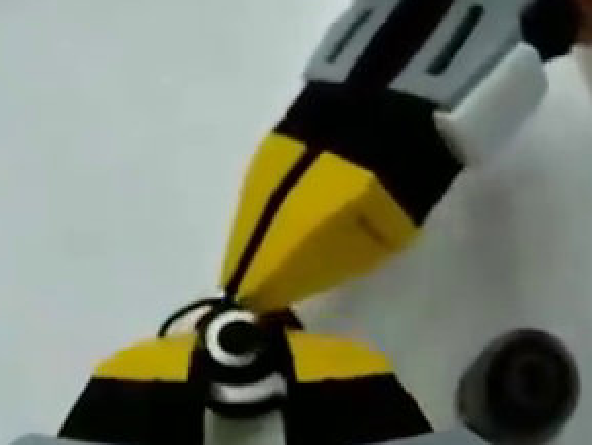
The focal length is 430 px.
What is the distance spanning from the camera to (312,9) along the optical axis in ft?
1.06

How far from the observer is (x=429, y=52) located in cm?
10.3

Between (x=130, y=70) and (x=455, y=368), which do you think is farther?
(x=130, y=70)

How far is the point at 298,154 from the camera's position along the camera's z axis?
0.12 meters

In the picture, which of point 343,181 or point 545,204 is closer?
point 343,181

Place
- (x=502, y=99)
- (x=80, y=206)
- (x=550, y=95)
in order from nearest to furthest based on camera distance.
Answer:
1. (x=502, y=99)
2. (x=80, y=206)
3. (x=550, y=95)

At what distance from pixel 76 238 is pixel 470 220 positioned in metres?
0.17

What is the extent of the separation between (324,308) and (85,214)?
0.380 ft

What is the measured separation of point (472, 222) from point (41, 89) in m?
0.28

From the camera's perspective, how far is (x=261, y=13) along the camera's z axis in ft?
1.05

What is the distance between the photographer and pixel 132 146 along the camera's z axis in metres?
0.22

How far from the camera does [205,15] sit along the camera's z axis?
0.32 metres

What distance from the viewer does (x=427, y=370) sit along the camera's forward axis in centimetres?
14.4

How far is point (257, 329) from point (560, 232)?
14.5 cm

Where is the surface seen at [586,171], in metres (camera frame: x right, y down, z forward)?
(0.163, -0.019, 0.203)

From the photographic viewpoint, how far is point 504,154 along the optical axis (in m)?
0.21

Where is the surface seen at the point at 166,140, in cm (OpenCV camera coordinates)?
(-6.8, -4.2, 22.0)

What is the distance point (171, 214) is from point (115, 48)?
18.0cm

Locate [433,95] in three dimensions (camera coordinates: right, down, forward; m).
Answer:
(0.032, -0.028, 0.094)

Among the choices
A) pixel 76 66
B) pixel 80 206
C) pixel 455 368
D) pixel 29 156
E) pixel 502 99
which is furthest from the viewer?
pixel 76 66

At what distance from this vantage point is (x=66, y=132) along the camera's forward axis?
0.734ft

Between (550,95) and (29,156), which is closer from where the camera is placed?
(29,156)

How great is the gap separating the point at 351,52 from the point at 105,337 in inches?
5.21
